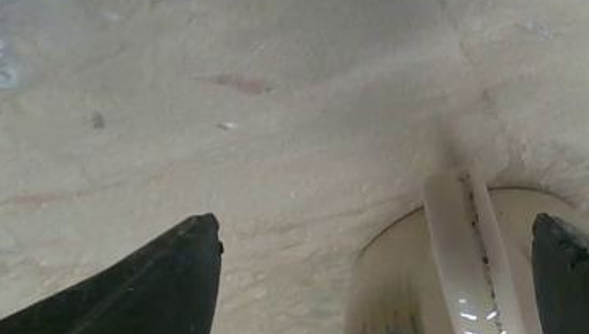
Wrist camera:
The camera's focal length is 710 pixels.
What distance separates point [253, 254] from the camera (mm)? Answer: Maybe 235 mm.
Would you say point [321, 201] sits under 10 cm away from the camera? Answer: no
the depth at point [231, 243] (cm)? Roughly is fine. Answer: Maybe 23 cm.
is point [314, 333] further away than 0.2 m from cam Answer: yes
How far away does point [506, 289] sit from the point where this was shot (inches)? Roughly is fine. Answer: About 7 in from the camera.
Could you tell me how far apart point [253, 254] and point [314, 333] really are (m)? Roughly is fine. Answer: Approximately 0.07 m.
